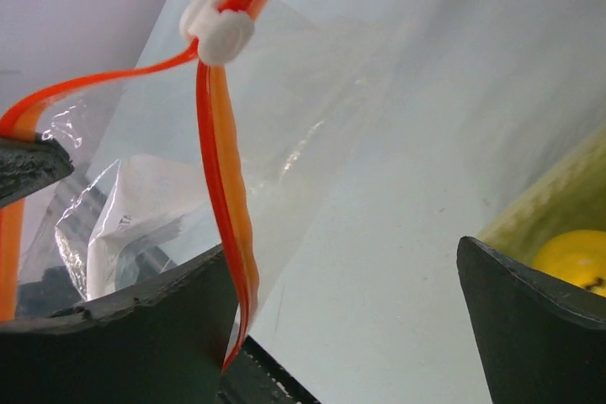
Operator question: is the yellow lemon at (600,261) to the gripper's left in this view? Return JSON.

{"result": false}

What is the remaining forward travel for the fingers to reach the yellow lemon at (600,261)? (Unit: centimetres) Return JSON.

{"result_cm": 2.1}

